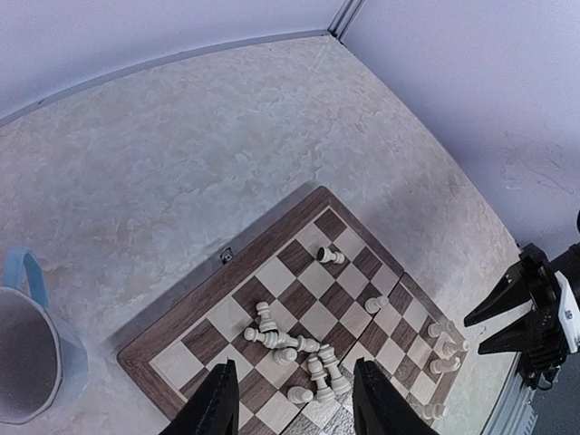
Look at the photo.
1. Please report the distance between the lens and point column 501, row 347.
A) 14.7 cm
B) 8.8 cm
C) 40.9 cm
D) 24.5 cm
D)
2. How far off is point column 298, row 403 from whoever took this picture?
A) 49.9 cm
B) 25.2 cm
B)
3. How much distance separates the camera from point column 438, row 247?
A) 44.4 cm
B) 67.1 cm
A)
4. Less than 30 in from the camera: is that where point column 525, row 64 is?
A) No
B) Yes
B)
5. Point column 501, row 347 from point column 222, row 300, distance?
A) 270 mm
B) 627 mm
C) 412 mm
A)
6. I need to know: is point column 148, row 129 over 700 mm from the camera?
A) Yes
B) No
B)
